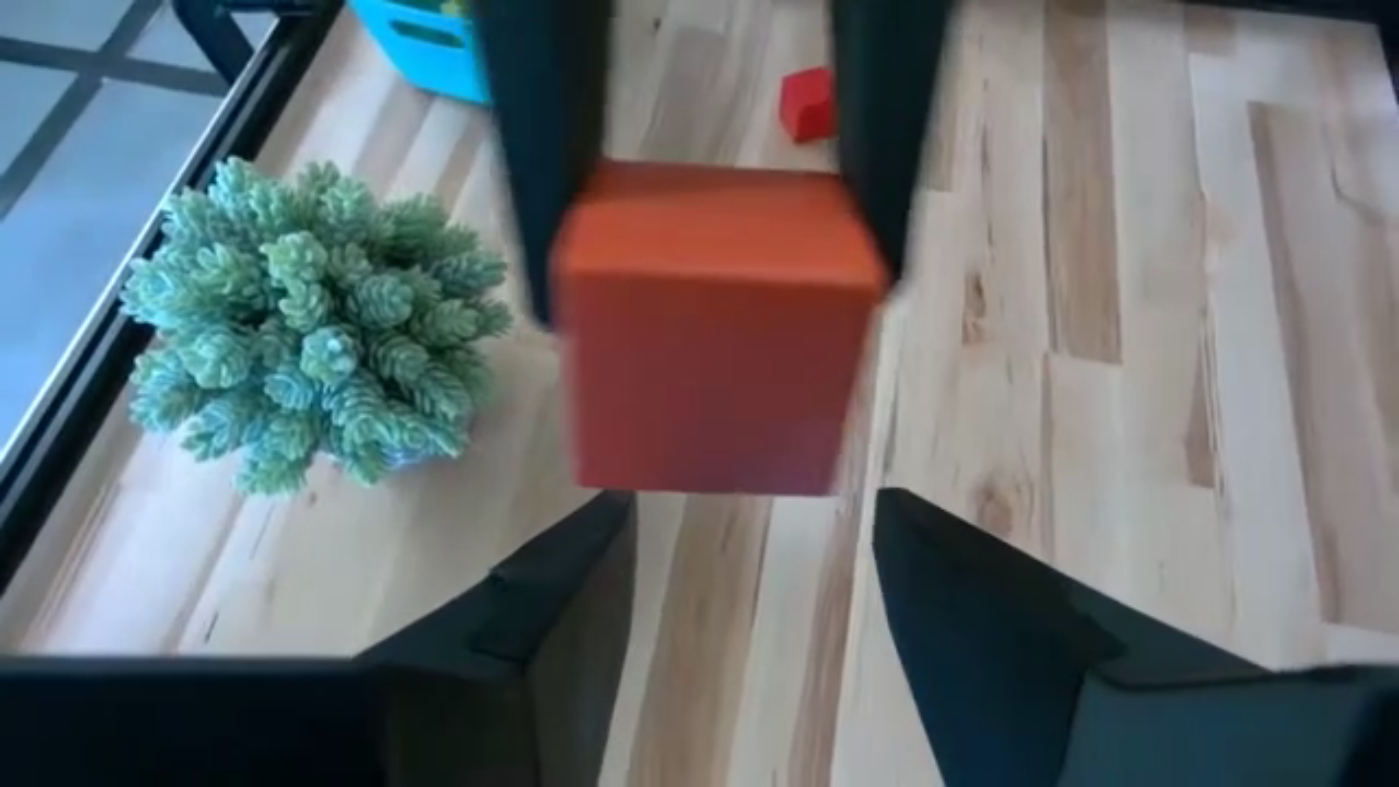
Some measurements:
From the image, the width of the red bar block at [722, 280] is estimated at 30mm.
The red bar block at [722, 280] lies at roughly 68mm from the camera.
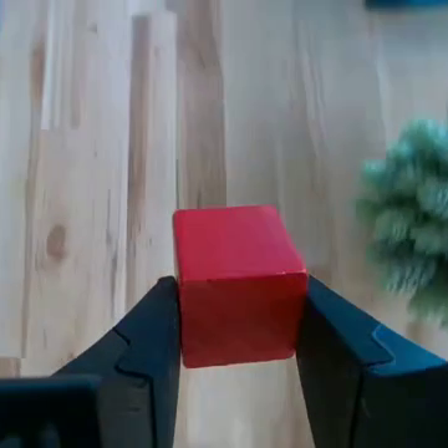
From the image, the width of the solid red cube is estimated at 29mm.
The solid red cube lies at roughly 91mm from the camera.
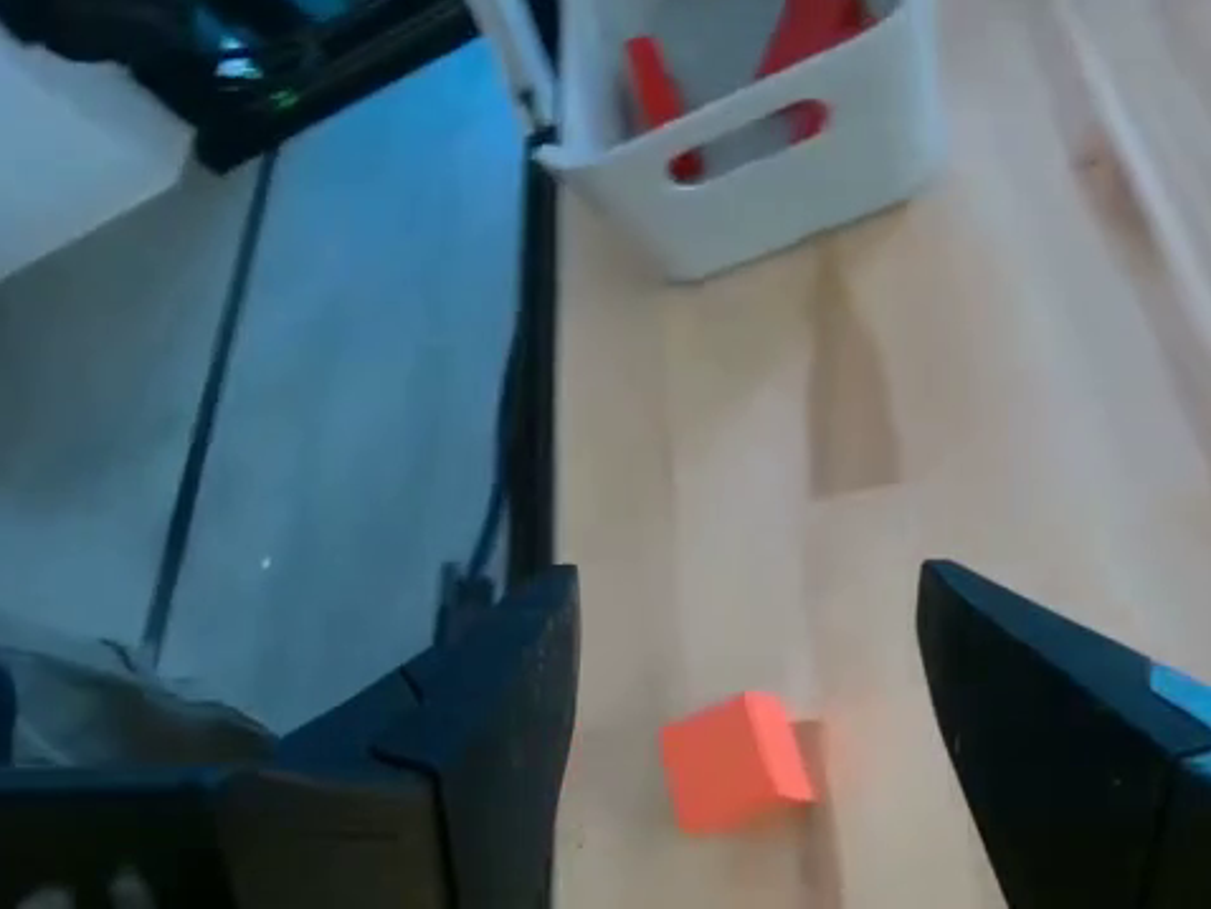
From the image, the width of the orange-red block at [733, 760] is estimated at 38mm.
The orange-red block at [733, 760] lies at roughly 222mm from the camera.
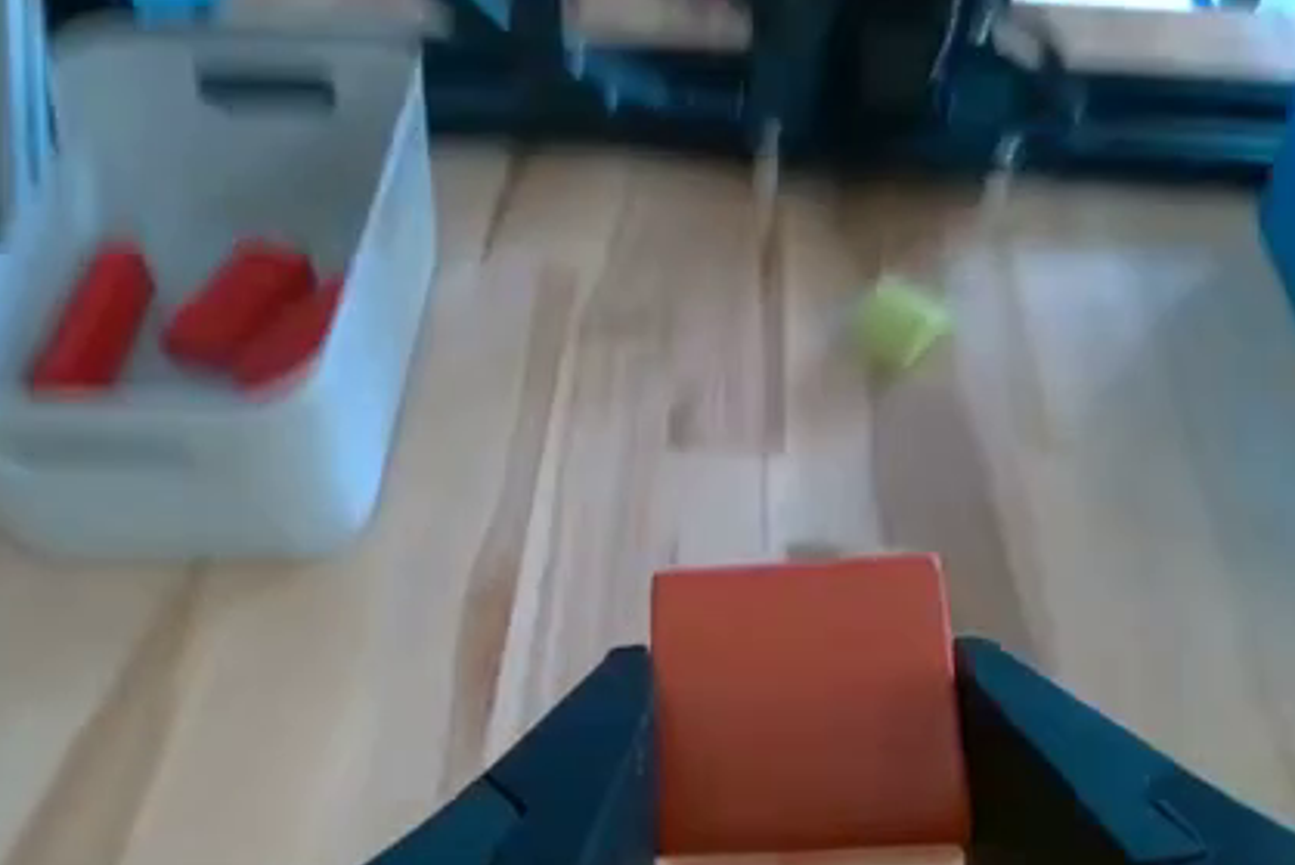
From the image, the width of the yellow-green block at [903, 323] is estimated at 34mm.
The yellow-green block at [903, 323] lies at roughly 396mm from the camera.
